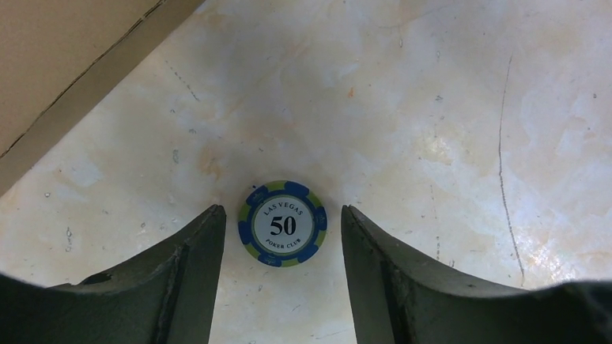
**Left or right: which direction should I push the box at pixel (x=49, y=40) to close its gap with the photo's centre line?**
right

**Hooking the box at pixel (x=49, y=40) and towing it leftward across the picture would take it which way, away from the centre or toward the centre?**
away from the centre

